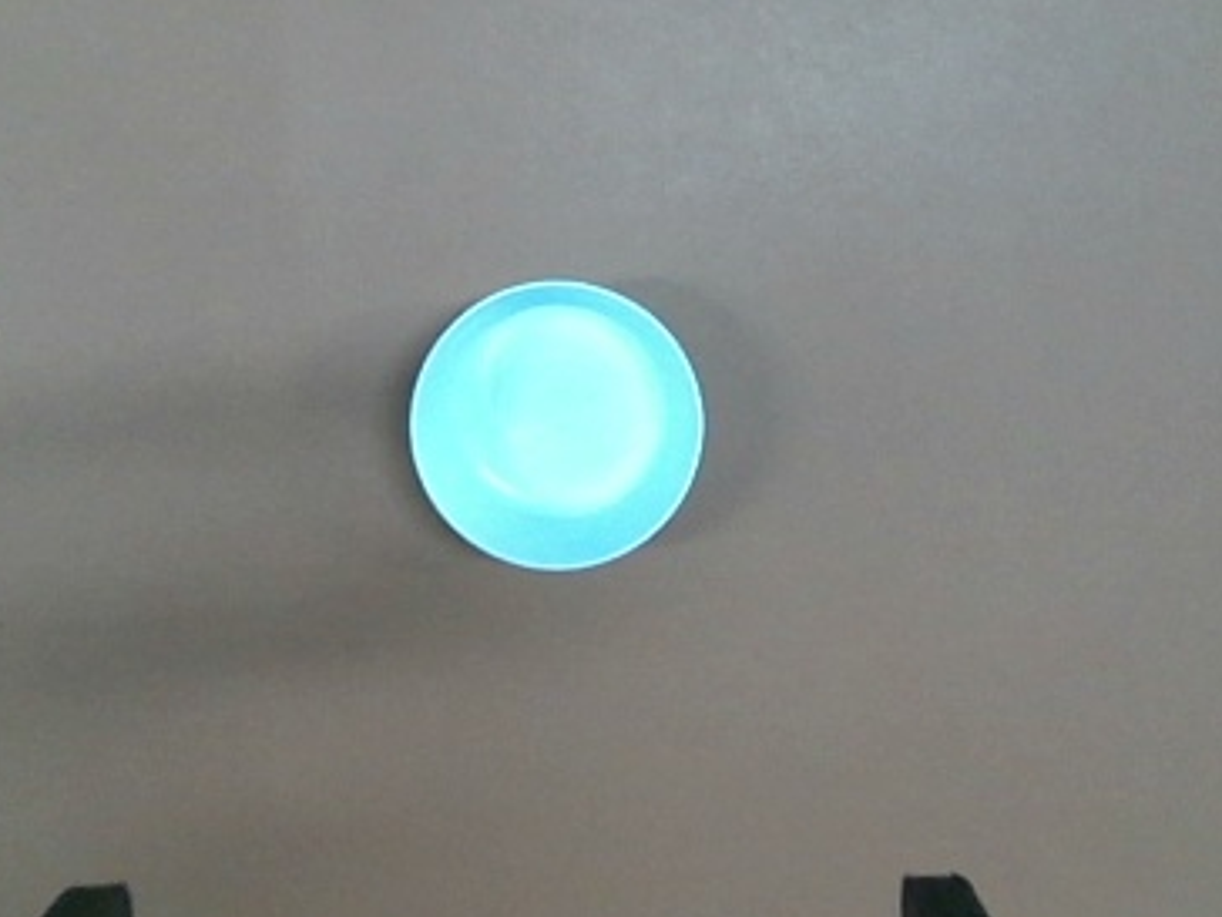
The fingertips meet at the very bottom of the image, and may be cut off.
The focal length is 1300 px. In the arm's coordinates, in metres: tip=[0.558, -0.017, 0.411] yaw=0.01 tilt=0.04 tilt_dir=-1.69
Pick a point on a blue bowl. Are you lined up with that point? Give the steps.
Blue bowl: pixel (555, 404)
Going straight down, the gripper lands at: (577, 414)
Gap right in the picture: about -0.010 m
Gap up in the picture: about 0.005 m
Picture right, in the arm's axes = (cos(yaw), sin(yaw)) = (cos(0.01), sin(0.01)) = (1.000, 0.010)
Picture up, in the arm's axes = (-sin(yaw), cos(yaw)) = (-0.010, 1.000)
Move = gap right * picture right + gap up * picture up = -0.010 * (1.000, 0.010) + 0.005 * (-0.010, 1.000) = (-0.010, 0.005) m
Goal = tip + move = (0.558, -0.017) + (-0.010, 0.005) = (0.548, -0.012) m
Distance to move = sqrt((-0.010)^2 + 0.005^2) = 0.011 m
Lined up (within 0.02 m)? 0.011 < 0.02, so yes
